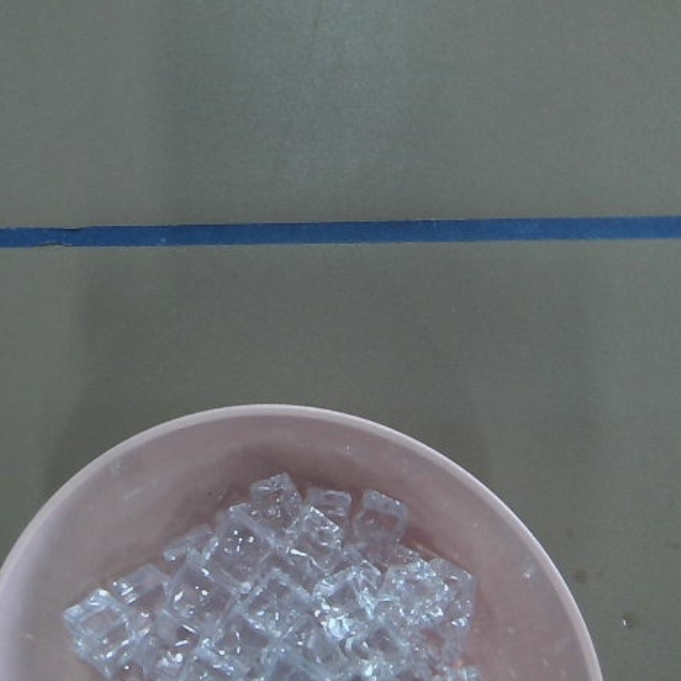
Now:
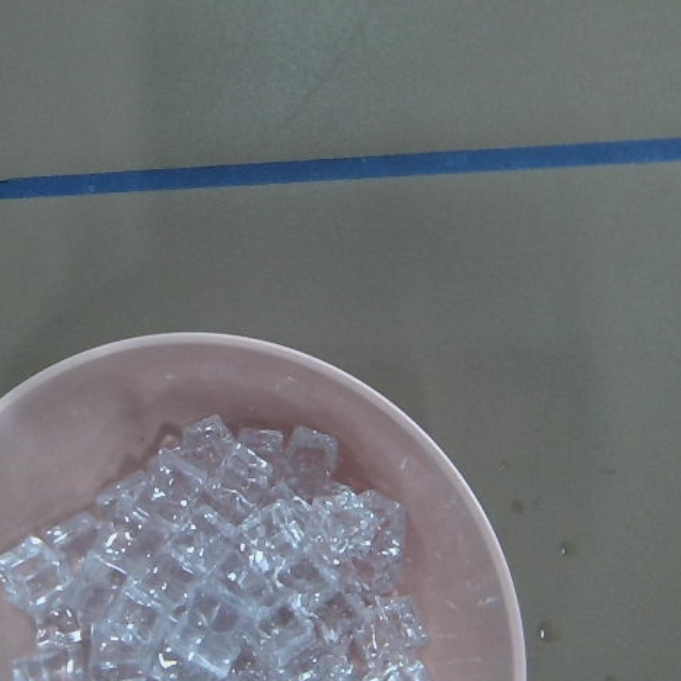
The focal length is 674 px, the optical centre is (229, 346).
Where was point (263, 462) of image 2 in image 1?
[334, 526]
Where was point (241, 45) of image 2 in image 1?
[316, 105]
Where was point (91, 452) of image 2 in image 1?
[160, 506]
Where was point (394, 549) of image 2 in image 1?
[463, 618]
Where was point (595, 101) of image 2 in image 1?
[668, 174]
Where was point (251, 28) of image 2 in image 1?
[326, 89]
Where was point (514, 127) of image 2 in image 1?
[586, 196]
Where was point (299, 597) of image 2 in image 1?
[371, 665]
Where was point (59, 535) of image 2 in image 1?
[126, 588]
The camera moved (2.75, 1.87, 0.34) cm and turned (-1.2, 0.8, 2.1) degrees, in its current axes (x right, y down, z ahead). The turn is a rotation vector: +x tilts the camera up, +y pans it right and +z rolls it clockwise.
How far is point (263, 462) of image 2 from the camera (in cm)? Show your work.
Match in image 1: (334, 526)
Lens distortion: small
Without the rotation = (334, 526) rotated by (1.2, -0.8, -2.1) degrees = (330, 507)
Shift in x = 330 - 263 = 67 px
Pixels from centre = 330 - 229 = 101 px
Depth = (focal length * move right - pixels from centre * move ahead) / shift = (674 * 2.75 - 101 * 0.34) / 67 = (1853.5 - 34.34) / 67 = 1819.16 / 67 = 27.2 cm
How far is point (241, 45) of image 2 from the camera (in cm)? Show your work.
Match in image 1: (316, 105)
Lens distortion: small
Without the rotation = (316, 105) rotated by (1.2, -0.8, -2.1) degrees = (298, 86)
Shift in x = 298 - 241 = 57 px
Pixels from centre = 298 - 229 = 69 px
Depth = (focal length * move right - pixels from centre * move ahead) / shift = (674 * 2.75 - 69 * 0.34) / 57 = (1853.5 - 23.46) / 57 = 1830.04 / 57 = 32.1 cm
